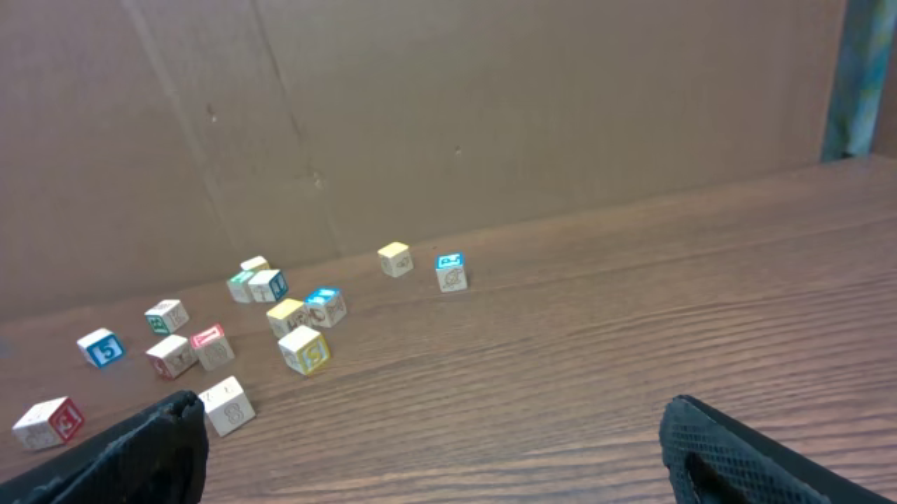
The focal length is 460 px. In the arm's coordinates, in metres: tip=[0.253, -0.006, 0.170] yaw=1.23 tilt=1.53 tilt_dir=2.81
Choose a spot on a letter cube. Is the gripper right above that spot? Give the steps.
Letter cube: at (210, 343)
Where the gripper would land: below the image
Gap right in the image ~ -0.273 m
Gap up in the image ~ 0.291 m
Image right, in the arm's axes = (cos(yaw), sin(yaw)) = (cos(1.23), sin(1.23)) = (0.334, 0.942)
Image up, in the arm's axes = (-sin(yaw), cos(yaw)) = (-0.942, 0.334)
Move = gap right * image right + gap up * image up = -0.273 * (0.334, 0.942) + 0.291 * (-0.942, 0.334) = (-0.365, -0.160) m
New position = tip + move = (0.253, -0.006) + (-0.365, -0.160) = (-0.112, -0.166) m
Distance to move = sqrt((-0.365)**2 + (-0.160)**2) = 0.399 m
Lined up (within 0.02 m)? 0.399 >= 0.02, so no
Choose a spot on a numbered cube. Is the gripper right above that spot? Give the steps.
Numbered cube: at (303, 349)
Where the gripper would land: below the image
Gap right in the image ~ -0.163 m
Gap up in the image ~ 0.254 m
Image right, in the arm's axes = (cos(yaw), sin(yaw)) = (cos(1.23), sin(1.23)) = (0.334, 0.942)
Image up, in the arm's axes = (-sin(yaw), cos(yaw)) = (-0.942, 0.334)
Move = gap right * image right + gap up * image up = -0.163 * (0.334, 0.942) + 0.254 * (-0.942, 0.334) = (-0.294, -0.069) m
New position = tip + move = (0.253, -0.006) + (-0.294, -0.069) = (-0.041, -0.075) m
Distance to move = sqrt((-0.294)**2 + (-0.069)**2) = 0.302 m
Lined up (within 0.02 m)? 0.302 >= 0.02, so no
